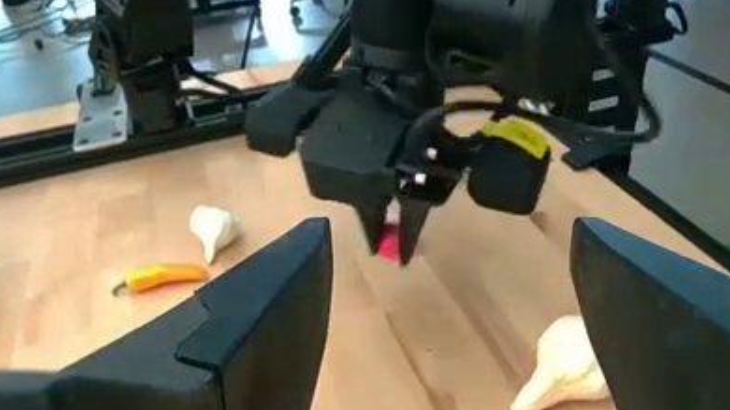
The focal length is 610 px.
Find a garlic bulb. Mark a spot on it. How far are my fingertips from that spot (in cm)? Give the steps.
Where the fingertips would meet: at (455, 256), depth ≈ 11.0 cm
Garlic bulb: at (568, 379), depth ≈ 31.9 cm
Ahead = object depth - fingertip depth = 31.9 - 11.0 = 20.9 cm
Right of the fingertips ≈ 7.9 cm
Down from the fingertips ≈ 10.2 cm
Distance = √(ahead² + right² + down²) = √(20.9² + 7.9² + 10.2²) = 24.6 cm
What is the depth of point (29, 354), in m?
0.390
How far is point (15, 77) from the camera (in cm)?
283.9
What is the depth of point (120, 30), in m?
0.536
